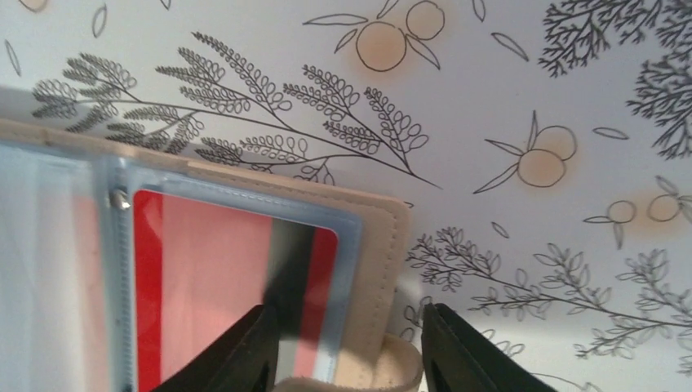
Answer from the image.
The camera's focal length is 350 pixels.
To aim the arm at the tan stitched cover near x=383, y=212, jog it 0.7 centimetres to the right and 3.0 centimetres up.
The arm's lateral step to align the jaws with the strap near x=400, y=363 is 1.3 centimetres to the right.
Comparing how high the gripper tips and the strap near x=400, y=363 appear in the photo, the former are higher.
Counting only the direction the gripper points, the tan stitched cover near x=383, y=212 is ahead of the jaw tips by 0.9 centimetres.
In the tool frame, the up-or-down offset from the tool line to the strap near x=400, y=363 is 1.3 centimetres down.
